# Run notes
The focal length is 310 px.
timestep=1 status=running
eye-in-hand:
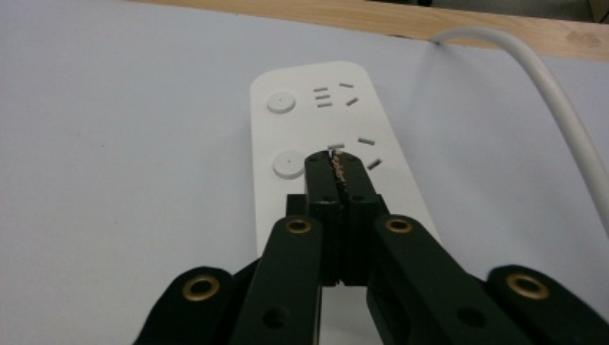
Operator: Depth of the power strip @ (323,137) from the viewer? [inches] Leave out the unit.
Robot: 5.6
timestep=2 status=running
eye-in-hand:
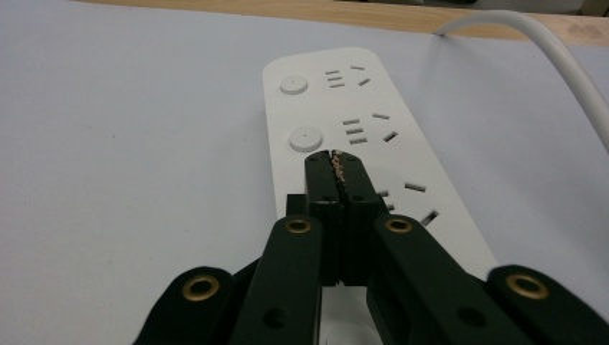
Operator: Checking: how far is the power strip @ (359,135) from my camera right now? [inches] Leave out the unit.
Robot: 5.2
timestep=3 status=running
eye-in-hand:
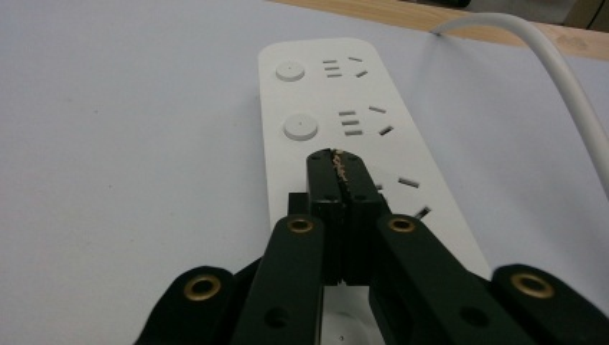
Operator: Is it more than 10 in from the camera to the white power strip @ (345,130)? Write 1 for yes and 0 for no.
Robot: 0
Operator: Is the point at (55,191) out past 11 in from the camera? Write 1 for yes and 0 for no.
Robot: 0
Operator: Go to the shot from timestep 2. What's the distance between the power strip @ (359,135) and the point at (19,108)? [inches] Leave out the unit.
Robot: 10.7
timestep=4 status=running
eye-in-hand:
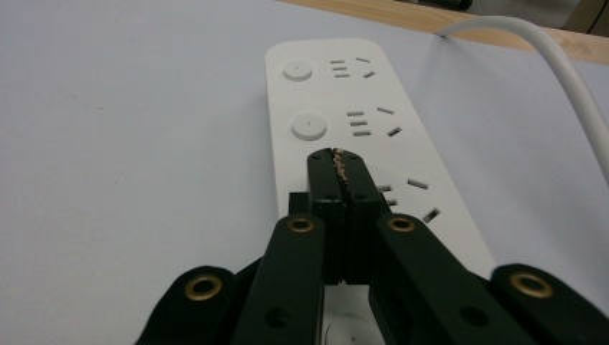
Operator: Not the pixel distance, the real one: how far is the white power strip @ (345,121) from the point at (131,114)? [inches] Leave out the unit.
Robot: 5.3
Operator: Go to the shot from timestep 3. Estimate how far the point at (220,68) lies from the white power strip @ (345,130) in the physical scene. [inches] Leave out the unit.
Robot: 5.3
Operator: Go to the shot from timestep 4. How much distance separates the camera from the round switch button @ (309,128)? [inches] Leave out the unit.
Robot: 5.0
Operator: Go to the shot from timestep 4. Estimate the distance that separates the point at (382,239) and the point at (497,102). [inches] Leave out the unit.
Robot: 6.9
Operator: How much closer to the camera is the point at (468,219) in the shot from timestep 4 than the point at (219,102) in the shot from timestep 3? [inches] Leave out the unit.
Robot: 3.7
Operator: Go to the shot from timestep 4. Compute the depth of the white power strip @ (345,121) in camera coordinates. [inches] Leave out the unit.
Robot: 5.3
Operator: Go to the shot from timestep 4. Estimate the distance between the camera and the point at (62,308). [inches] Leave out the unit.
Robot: 4.5
